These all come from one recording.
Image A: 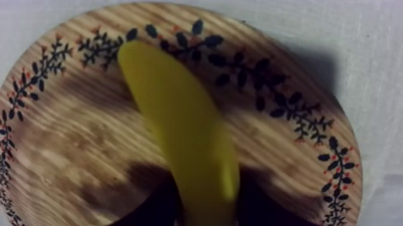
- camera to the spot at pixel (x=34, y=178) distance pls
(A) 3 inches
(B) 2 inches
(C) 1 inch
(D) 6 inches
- (D)
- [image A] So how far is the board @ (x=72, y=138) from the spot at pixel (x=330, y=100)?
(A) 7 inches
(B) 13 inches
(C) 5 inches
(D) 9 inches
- (A)
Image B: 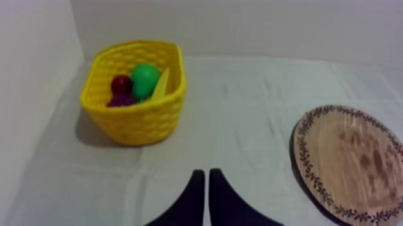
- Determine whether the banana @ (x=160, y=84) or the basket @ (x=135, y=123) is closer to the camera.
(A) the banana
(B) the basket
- (B)
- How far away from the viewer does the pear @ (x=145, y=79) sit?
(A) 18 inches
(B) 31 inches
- (A)
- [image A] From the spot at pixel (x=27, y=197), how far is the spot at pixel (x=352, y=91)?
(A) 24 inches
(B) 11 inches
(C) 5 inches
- (B)
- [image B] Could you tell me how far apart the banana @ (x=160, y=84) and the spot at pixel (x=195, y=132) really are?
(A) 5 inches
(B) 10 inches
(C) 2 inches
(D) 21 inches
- (A)
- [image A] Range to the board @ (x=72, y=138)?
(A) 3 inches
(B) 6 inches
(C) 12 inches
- (B)
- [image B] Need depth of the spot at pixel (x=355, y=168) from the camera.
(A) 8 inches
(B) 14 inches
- (B)
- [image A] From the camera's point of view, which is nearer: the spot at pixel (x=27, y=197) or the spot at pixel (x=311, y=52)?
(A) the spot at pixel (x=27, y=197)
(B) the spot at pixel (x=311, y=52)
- (B)
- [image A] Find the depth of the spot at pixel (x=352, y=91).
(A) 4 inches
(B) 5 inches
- (B)
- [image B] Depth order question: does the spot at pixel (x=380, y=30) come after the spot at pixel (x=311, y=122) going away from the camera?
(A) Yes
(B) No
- (A)
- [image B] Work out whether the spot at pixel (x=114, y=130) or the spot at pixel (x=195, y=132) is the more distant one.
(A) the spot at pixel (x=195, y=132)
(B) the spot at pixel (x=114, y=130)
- (A)
